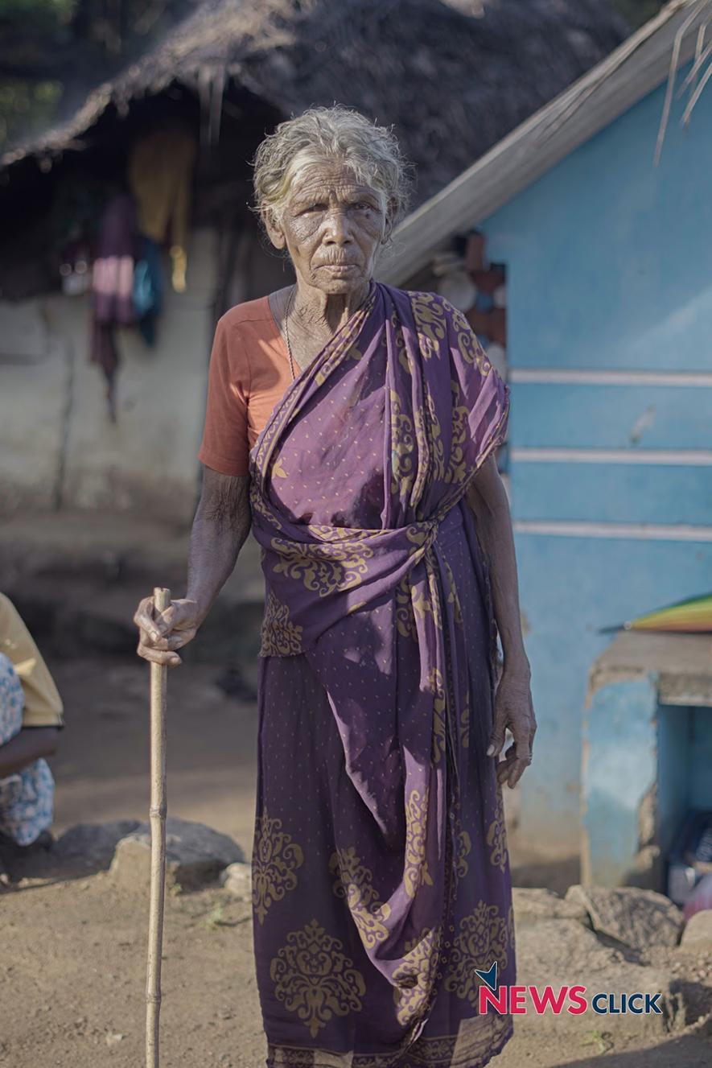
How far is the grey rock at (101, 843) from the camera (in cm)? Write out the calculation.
Opposite edges: (59, 836), (138, 828)
True span ≈ 28.6 cm
Span in the image = √((138 − 59)² + (836 − 828)²) = 79 px
Focal length ≈ 1260 px
Depth = focal length × true span ÷ span in the image = 1260 × 28.6 ÷ 79 = 456.2 cm
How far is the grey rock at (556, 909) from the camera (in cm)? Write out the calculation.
Opposite edges: (513, 907), (586, 909)
True span ≈ 22.4 cm
Span in the image = √((586 − 513)² + (909 − 907)²) = 73 px
Depth = focal length × true span ÷ span in the image = 1260 × 22.4 ÷ 73 = 386.6 cm
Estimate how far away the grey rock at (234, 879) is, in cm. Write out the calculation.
Opposite edges: (243, 862), (243, 900)
True span ≈ 12.4 cm
Span in the image = 900 − 862 = 38 px
Depth = focal length × true span ÷ span in the image = 1260 × 12.4 ÷ 38 = 411.2 cm
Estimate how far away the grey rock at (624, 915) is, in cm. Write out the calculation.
Opposite edges: (565, 897), (682, 932)
True span ≈ 37.6 cm
Span in the image = √((682 − 565)² + (932 − 897)²) = 122 px
Depth = focal length × true span ÷ span in the image = 1260 × 37.6 ÷ 122 = 388.3 cm
